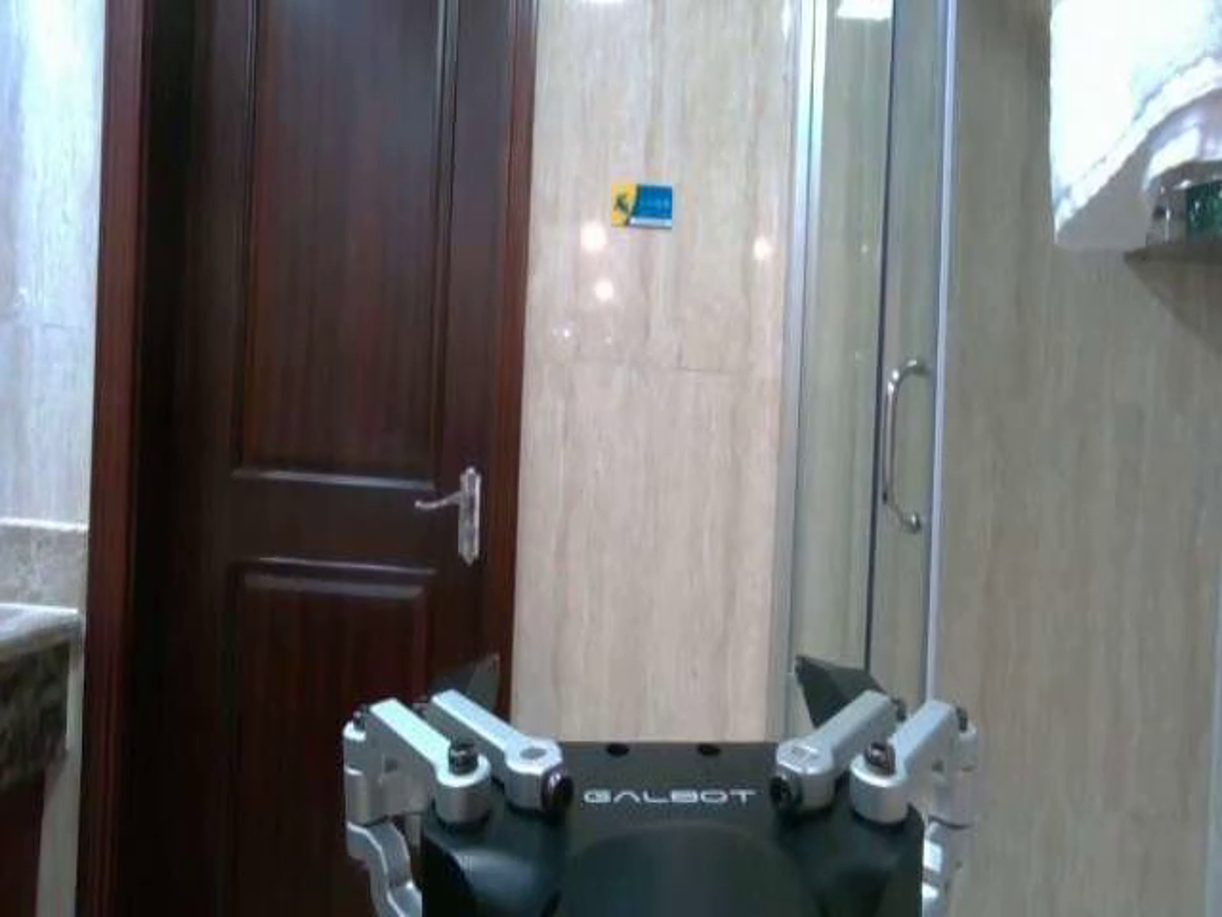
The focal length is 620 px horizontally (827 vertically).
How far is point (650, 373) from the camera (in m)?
1.242
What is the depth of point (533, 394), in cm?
122.6
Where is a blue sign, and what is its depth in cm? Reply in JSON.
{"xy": [644, 203], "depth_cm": 124.4}
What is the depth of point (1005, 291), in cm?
126.5
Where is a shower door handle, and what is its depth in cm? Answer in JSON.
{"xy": [890, 430], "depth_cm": 82.8}
